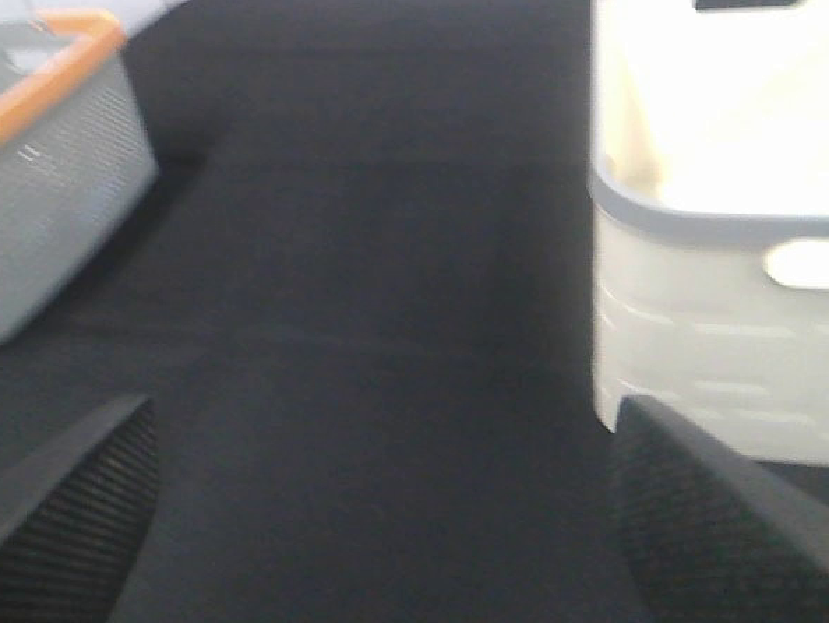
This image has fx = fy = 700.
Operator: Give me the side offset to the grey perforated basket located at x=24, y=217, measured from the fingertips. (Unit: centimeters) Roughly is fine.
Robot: left by 23 cm
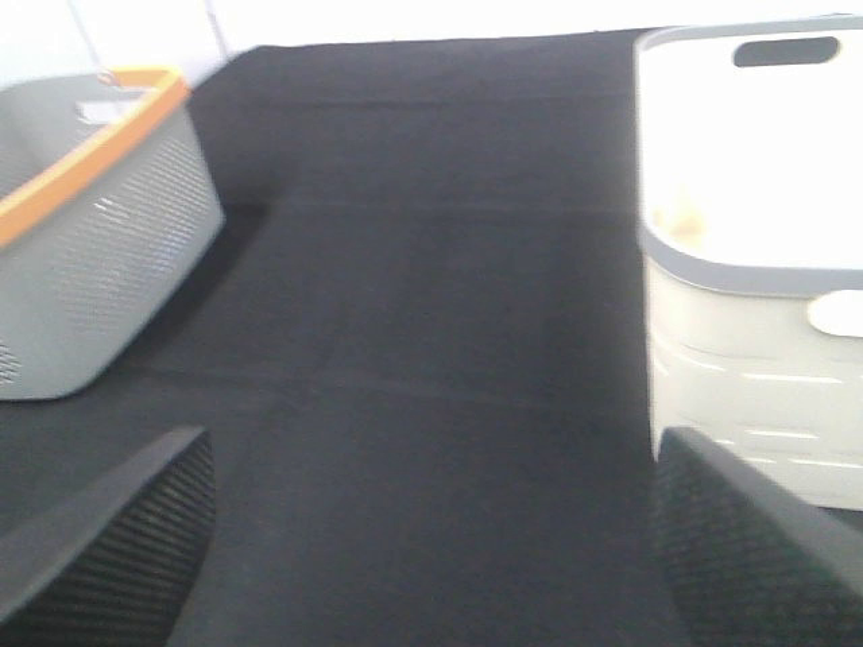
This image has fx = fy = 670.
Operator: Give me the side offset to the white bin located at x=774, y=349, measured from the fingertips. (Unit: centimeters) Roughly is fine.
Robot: right by 18 cm
